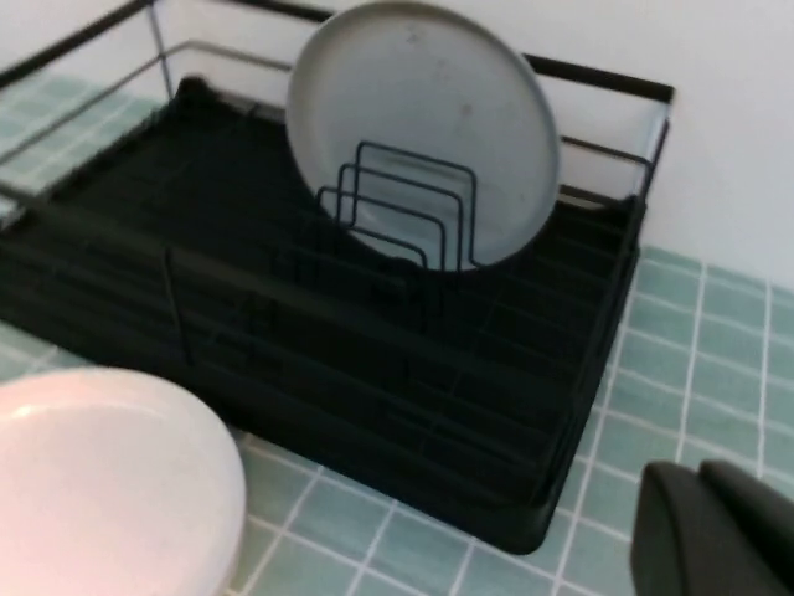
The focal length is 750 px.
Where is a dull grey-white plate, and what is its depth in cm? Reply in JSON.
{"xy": [423, 124], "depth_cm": 51.8}
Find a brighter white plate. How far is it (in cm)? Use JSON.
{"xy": [106, 478], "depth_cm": 38.3}
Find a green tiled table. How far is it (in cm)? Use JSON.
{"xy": [695, 348], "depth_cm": 48.8}
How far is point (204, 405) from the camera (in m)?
0.40
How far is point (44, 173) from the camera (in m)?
0.60
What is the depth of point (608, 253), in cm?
54.2
